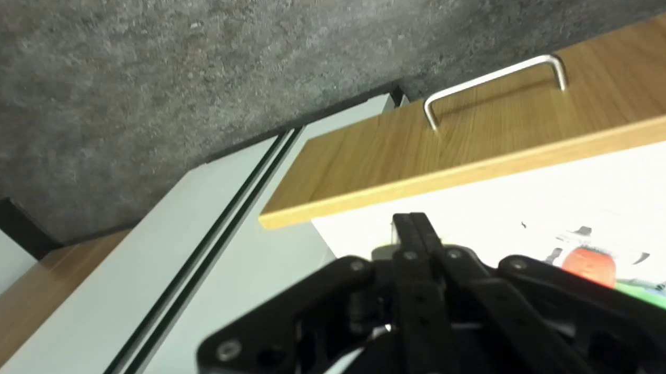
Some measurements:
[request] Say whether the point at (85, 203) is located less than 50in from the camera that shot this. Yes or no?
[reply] No
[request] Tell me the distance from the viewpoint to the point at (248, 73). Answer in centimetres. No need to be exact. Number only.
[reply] 124
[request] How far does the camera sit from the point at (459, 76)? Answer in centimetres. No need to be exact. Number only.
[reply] 105
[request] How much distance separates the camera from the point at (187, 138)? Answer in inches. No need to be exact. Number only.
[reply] 59
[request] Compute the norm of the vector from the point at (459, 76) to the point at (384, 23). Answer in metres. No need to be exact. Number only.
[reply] 0.25
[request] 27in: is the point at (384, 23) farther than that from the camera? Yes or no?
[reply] Yes
